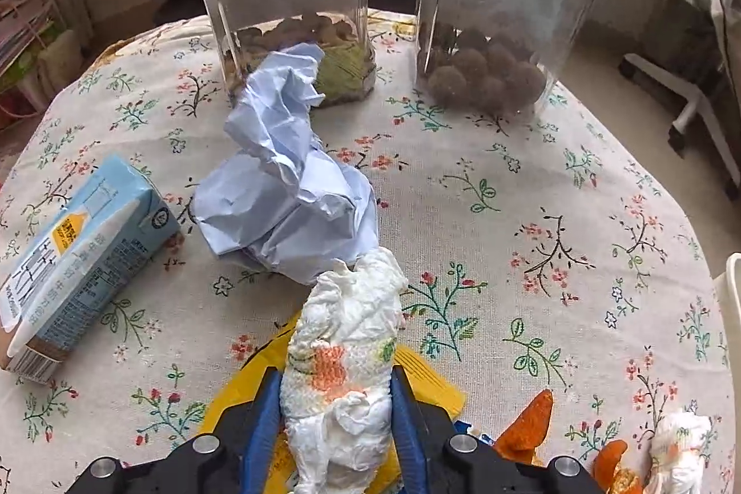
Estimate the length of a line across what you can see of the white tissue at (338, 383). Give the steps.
True size ≈ 3.3 cm
Opposite edges: (283, 378), (389, 389)
Size in the image = √((389 - 283)² + (389 - 378)²) = 107 px
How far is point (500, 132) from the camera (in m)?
0.186
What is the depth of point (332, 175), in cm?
11.3
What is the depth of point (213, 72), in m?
0.213
